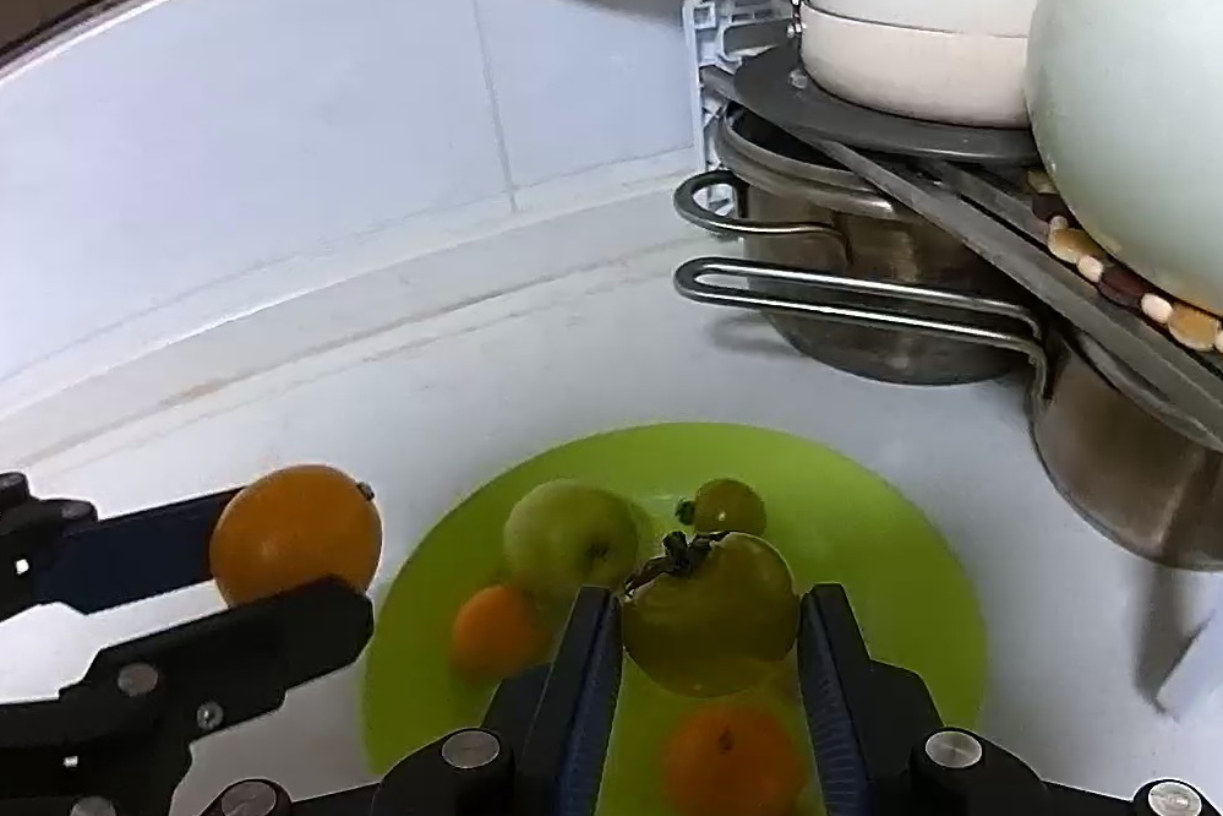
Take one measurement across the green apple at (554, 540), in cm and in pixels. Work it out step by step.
Real size ≈ 4.9 cm
Opposite edges: (502, 540), (638, 540)
Size in the image = 638 - 502 = 136 px
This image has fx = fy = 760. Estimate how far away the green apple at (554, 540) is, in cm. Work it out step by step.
Depth = focal length · real size / size in the image = 760 · 4.9 / 136 = 27.4 cm
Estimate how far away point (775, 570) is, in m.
0.12
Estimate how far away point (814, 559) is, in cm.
29.0
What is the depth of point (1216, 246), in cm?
16.4
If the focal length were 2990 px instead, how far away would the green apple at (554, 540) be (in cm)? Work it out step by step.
Depth = focal length · real size / size in the image = 2990 · 4.9 / 136 = 107.7 cm
